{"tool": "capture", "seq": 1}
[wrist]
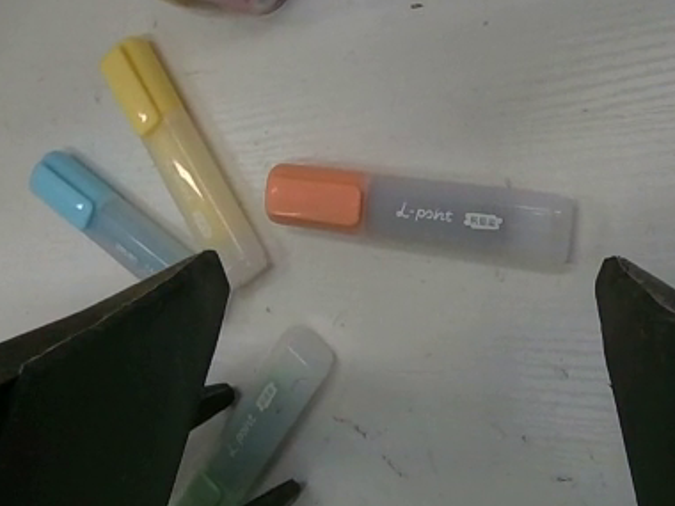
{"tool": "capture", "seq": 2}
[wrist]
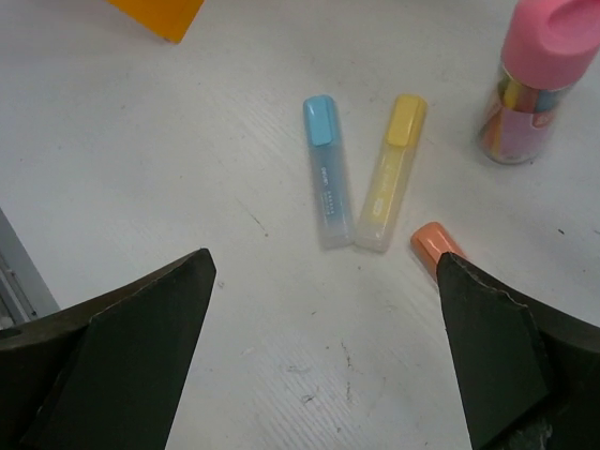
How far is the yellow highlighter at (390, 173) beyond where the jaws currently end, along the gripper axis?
Looks like 127 mm.
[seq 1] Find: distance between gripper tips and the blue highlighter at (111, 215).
approx 205 mm
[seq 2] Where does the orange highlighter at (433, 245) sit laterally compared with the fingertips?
About 64 mm right, I think.
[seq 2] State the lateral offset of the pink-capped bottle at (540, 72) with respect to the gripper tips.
About 98 mm right.
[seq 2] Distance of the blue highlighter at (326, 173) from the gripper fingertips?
Around 157 mm, I'd say.
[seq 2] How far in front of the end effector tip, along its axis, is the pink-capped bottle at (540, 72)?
94 mm forward.
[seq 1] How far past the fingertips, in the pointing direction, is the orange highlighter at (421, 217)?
64 mm along the approach axis.
